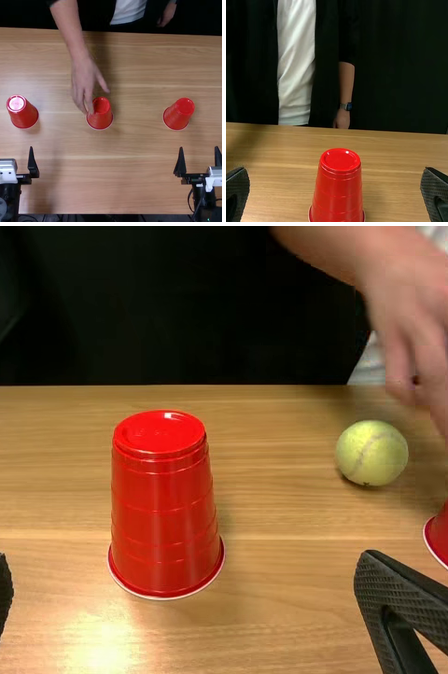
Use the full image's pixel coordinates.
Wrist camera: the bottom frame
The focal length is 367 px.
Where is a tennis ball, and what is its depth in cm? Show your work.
Position in the image: (371, 452)
Edges: (371, 420), (371, 487)
Size in pixels = 487 - 420 = 67 px
Real size ≈ 6.6 cm
Distance from the camera = focal length · real size / size in pixels = 367 · 6.6 / 67 = 36.2 cm
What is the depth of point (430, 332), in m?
0.25
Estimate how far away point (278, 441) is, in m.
0.45
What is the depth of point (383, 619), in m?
0.07
